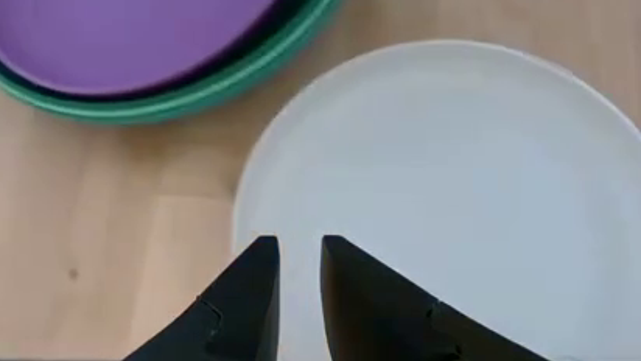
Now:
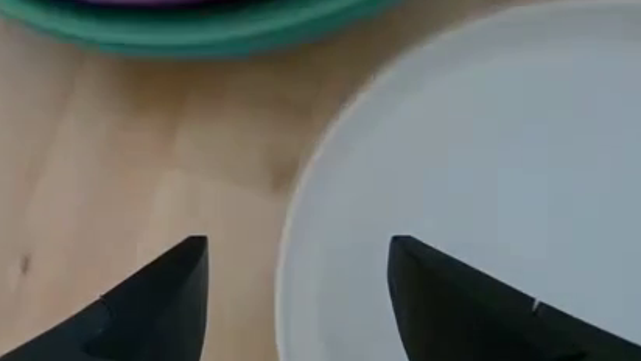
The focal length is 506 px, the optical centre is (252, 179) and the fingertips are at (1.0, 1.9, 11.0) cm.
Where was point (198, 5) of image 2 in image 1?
[168, 84]
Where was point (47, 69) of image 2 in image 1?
[71, 141]
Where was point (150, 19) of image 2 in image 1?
[136, 99]
